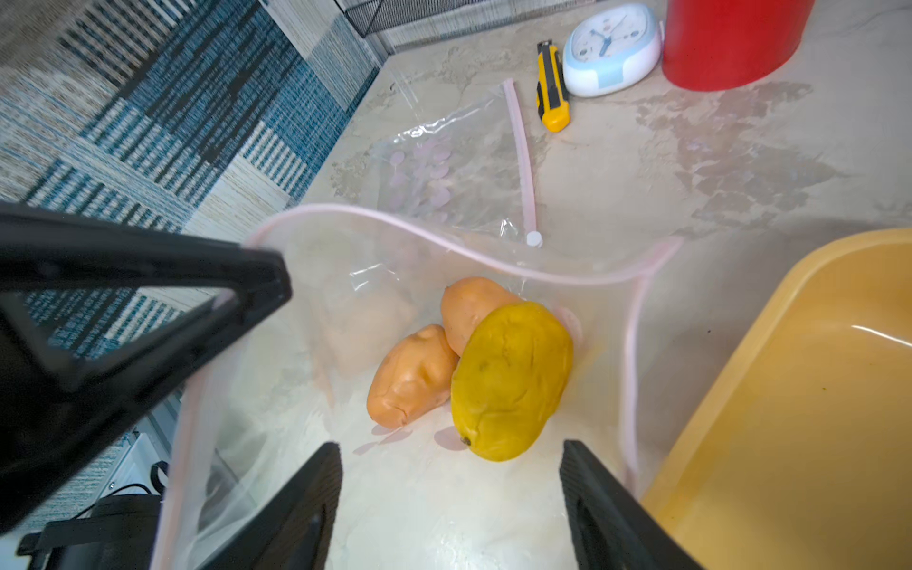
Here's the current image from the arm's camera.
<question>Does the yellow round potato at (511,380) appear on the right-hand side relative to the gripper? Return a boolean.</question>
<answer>true</answer>
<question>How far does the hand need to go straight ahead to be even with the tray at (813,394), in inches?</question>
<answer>3.3</answer>
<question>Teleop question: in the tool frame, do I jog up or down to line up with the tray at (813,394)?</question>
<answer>down</answer>
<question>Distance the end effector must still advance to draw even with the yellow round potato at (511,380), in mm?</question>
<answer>69</answer>
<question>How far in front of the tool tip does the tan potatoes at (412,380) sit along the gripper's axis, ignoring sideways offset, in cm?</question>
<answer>12.9</answer>
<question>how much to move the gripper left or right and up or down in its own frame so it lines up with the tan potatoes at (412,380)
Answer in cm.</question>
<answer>left 3.1, down 8.7</answer>
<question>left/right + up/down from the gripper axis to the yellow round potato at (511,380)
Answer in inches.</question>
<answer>right 1.2, down 1.3</answer>
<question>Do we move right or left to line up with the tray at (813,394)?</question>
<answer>right</answer>
